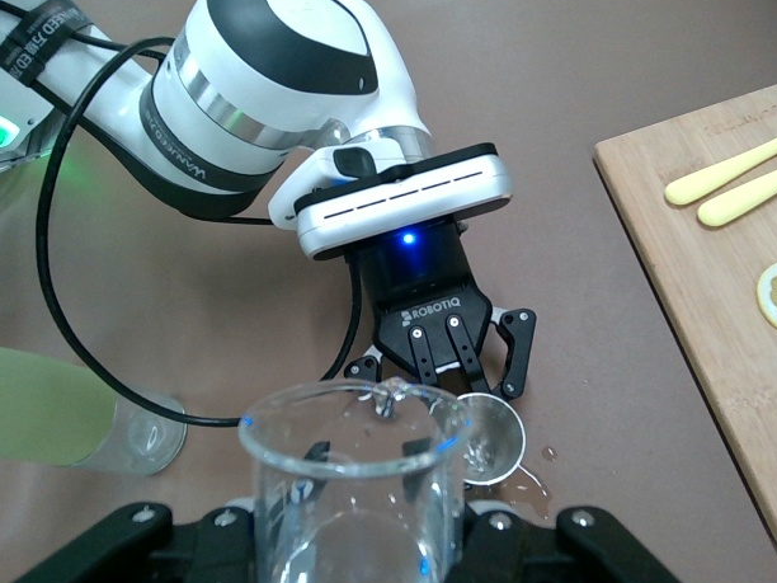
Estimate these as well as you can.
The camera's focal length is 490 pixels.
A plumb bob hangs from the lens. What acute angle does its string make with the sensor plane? 60 deg
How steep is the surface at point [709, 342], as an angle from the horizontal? 2 deg
